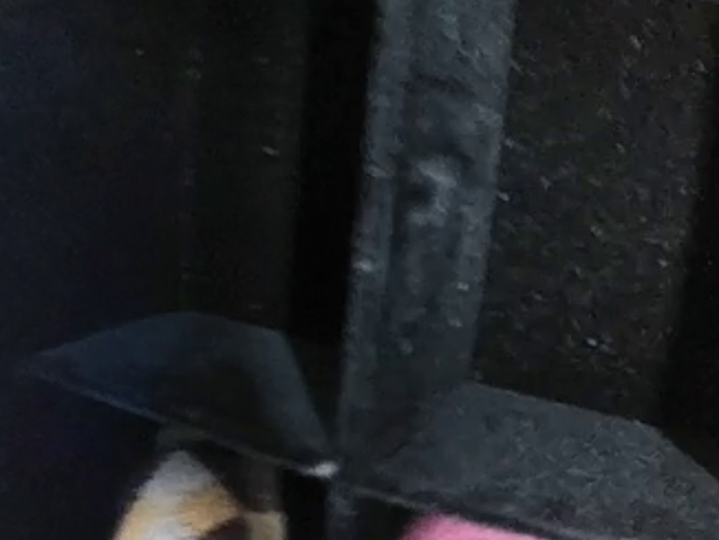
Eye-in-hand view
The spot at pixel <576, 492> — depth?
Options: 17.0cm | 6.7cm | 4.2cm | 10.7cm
10.7cm
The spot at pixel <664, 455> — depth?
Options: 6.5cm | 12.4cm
12.4cm
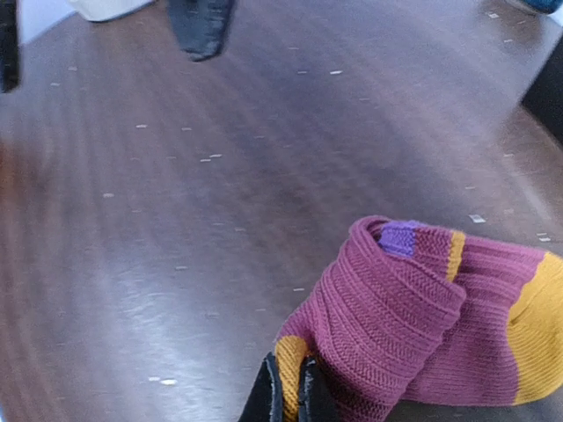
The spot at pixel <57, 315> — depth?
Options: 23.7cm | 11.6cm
11.6cm
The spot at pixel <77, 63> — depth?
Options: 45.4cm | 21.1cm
21.1cm
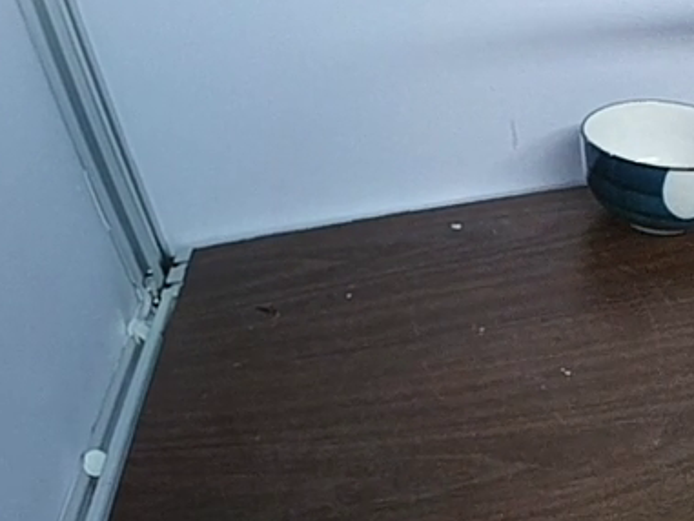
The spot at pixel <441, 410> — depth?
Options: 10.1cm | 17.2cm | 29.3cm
29.3cm
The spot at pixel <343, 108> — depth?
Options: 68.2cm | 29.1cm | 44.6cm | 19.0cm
44.6cm
